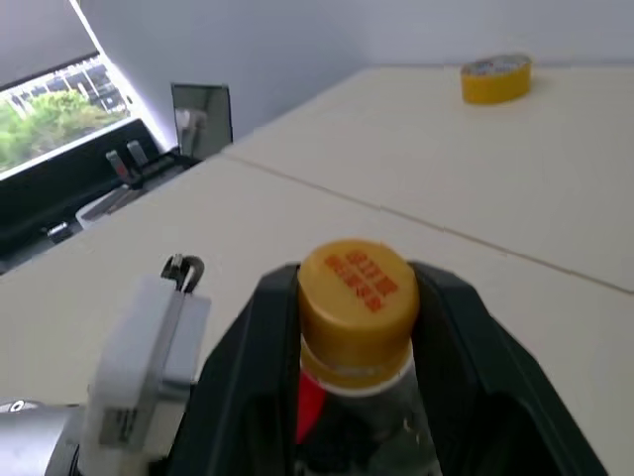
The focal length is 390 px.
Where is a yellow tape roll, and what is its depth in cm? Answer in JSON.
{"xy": [496, 79], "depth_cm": 48.0}
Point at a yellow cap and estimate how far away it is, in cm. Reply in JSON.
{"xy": [358, 287], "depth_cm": 8.3}
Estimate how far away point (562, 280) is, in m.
0.256
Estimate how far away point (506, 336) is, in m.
0.067
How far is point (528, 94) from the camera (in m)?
0.493
